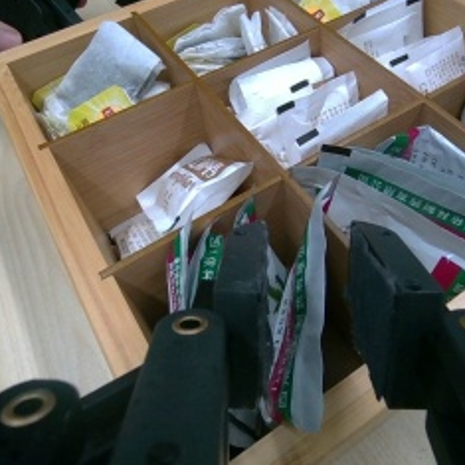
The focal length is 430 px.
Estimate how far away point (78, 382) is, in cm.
19.2
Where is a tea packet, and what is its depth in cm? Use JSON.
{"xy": [196, 185], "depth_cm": 17.5}
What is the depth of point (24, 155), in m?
0.17
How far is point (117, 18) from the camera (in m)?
0.22
